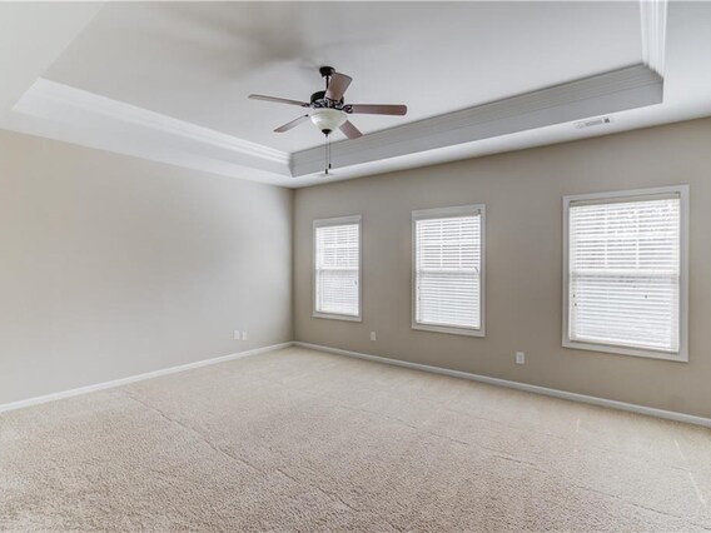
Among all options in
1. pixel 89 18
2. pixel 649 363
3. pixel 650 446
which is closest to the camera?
pixel 89 18

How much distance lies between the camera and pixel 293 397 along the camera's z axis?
13.8 ft

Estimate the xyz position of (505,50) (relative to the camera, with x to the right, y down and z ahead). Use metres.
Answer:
(1.13, -1.64, 2.98)

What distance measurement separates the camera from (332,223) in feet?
20.5

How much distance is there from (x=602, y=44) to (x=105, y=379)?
18.9 ft

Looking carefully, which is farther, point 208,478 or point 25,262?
point 25,262

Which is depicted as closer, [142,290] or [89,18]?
[89,18]

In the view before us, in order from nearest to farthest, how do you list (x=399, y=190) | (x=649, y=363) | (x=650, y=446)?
(x=650, y=446) < (x=649, y=363) < (x=399, y=190)

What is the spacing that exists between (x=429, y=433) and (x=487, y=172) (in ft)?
10.1

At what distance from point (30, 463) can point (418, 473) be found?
2762 mm

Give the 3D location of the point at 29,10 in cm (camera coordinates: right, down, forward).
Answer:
(-169, -133, 200)

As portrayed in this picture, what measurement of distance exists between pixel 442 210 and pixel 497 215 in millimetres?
711

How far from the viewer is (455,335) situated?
502 cm

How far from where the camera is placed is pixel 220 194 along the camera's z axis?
5.69m

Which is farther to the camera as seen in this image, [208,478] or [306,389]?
[306,389]

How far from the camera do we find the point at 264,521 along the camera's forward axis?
2.21 meters

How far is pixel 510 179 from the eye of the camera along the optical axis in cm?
459

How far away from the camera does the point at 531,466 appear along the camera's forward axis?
2.82 metres

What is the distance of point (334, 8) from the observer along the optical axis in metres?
2.47

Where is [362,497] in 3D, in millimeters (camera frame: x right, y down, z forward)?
(42, 1434, 2431)

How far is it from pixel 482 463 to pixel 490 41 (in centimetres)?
306

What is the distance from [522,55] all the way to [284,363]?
4572mm

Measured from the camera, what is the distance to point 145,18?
8.23ft
